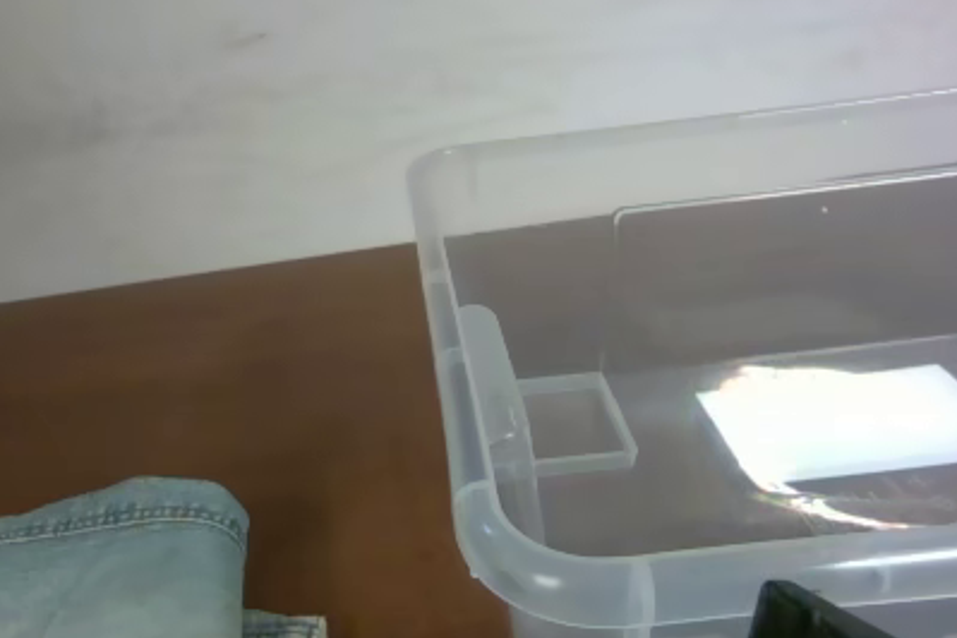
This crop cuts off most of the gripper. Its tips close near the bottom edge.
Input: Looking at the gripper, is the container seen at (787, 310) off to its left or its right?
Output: right
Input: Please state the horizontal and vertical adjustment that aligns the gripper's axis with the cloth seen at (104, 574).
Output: left 10 cm and down 12 cm
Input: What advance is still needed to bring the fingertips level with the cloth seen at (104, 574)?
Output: approximately 15 cm
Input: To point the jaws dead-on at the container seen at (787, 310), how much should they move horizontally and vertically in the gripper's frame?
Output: right 21 cm and down 8 cm
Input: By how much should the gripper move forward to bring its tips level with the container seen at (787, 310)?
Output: approximately 29 cm
